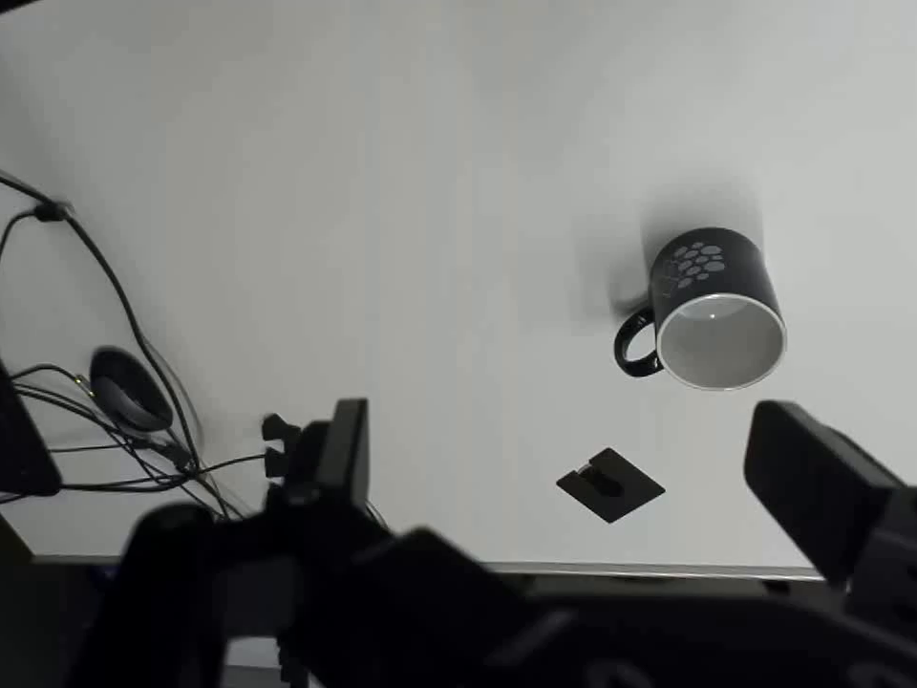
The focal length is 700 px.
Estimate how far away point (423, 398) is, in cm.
72.1
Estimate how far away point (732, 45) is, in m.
0.460
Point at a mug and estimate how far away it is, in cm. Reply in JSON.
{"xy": [713, 290], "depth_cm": 46.4}
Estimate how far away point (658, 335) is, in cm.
49.1
